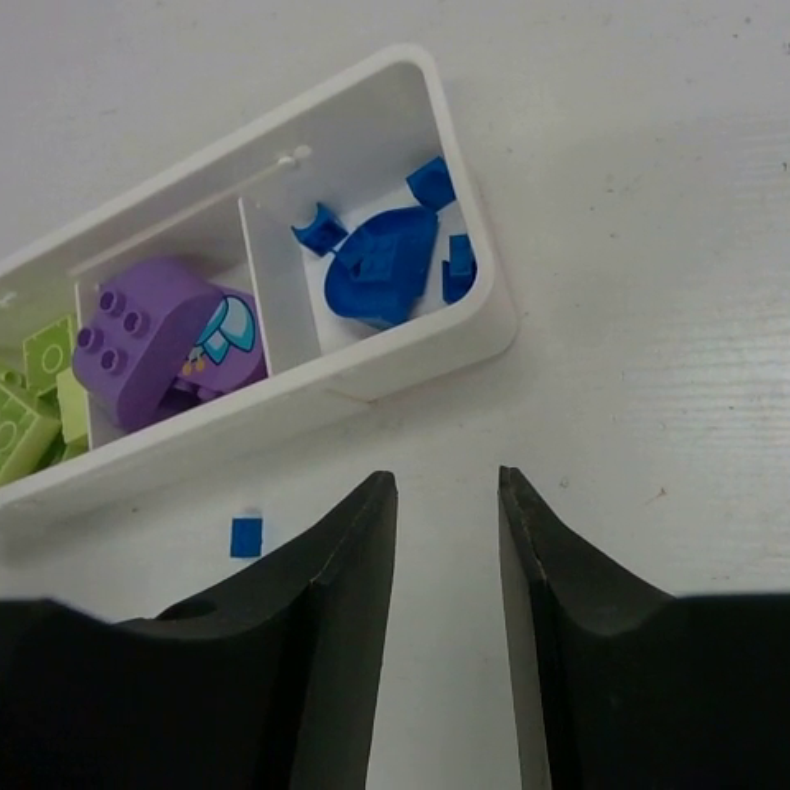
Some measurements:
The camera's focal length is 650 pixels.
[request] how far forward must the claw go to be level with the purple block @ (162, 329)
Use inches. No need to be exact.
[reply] Approx. 3 inches
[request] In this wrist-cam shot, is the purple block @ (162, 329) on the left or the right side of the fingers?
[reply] Left
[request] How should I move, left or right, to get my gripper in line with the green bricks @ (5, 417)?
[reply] Left
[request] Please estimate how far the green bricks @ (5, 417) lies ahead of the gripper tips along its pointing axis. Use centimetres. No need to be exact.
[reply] Approx. 8 centimetres
